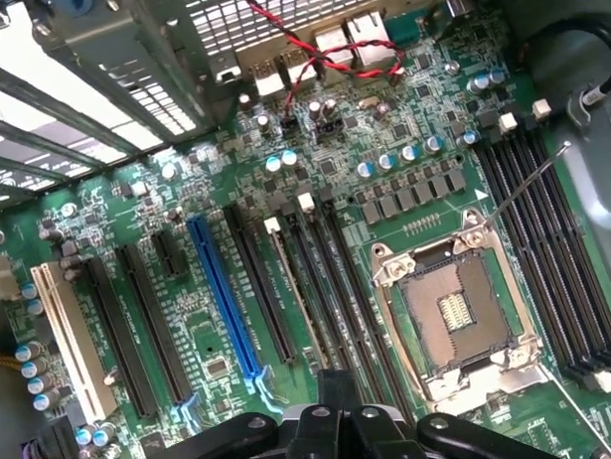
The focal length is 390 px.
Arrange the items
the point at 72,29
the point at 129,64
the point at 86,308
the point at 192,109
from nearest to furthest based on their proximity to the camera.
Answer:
the point at 72,29, the point at 129,64, the point at 192,109, the point at 86,308

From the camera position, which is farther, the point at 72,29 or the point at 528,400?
the point at 528,400

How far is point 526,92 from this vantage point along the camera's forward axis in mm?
225

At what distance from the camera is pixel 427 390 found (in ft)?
0.70

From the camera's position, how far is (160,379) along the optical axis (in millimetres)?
214

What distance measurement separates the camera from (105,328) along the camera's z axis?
0.20m

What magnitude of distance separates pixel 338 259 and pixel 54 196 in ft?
0.53

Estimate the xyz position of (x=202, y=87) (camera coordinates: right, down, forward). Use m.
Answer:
(-0.052, -0.072, 0.198)

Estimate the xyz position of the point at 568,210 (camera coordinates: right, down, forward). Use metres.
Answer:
(0.148, -0.011, 0.218)

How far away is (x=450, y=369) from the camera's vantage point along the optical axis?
21.5 cm

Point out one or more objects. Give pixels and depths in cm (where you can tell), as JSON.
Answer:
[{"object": "twisted red-and-black wire", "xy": [320, 55]}, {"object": "bare socket", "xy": [454, 313], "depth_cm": 22.0}]

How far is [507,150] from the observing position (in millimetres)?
218

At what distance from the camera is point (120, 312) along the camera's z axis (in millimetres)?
212

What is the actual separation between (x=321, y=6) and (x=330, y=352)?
17.3 cm

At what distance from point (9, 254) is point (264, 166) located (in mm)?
149

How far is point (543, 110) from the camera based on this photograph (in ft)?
0.67

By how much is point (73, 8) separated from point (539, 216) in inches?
9.17

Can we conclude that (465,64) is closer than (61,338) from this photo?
No
